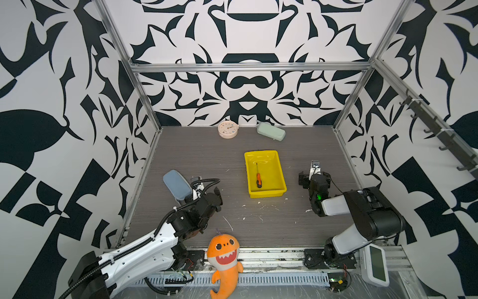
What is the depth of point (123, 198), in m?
0.919
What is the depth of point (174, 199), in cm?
89.2
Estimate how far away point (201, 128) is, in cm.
123.5
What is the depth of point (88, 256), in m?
0.436
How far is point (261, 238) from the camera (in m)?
0.810
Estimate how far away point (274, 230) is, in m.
0.842
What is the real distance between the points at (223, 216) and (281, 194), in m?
0.299
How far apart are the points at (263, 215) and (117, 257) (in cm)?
58.9
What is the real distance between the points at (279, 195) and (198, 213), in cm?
45.3
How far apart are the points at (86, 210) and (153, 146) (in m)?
0.563
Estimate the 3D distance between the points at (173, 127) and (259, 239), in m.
0.878
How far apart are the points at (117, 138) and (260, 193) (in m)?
0.715
